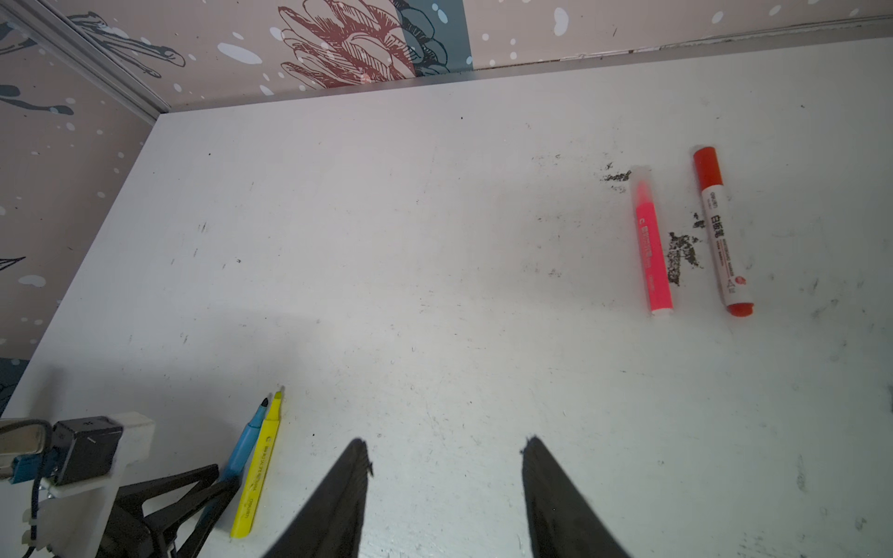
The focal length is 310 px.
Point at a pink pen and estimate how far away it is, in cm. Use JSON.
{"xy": [640, 177], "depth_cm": 30.7}
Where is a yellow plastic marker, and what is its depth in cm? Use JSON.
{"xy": [246, 510], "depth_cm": 29.3}
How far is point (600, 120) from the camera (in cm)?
34.0
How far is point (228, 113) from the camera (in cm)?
52.9
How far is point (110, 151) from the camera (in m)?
0.573
